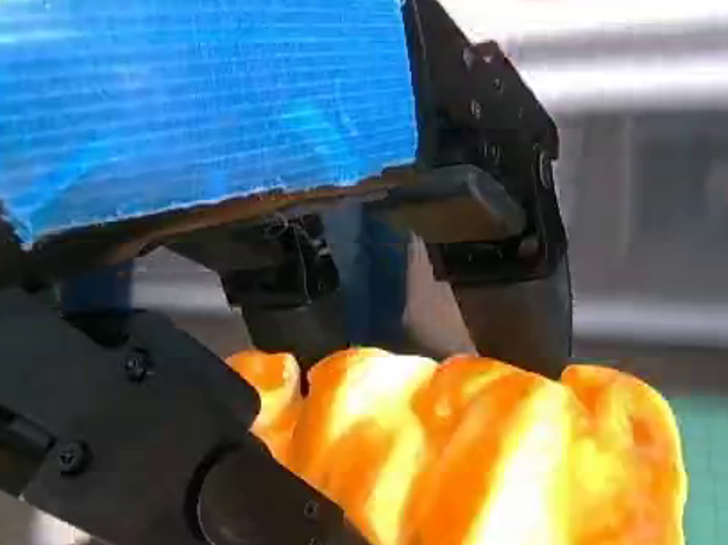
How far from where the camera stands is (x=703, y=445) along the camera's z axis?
0.947ft

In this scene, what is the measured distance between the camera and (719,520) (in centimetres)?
25.6

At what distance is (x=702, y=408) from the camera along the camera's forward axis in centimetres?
30.7

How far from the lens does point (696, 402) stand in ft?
1.02

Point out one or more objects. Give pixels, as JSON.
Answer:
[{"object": "bread", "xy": [494, 515]}]
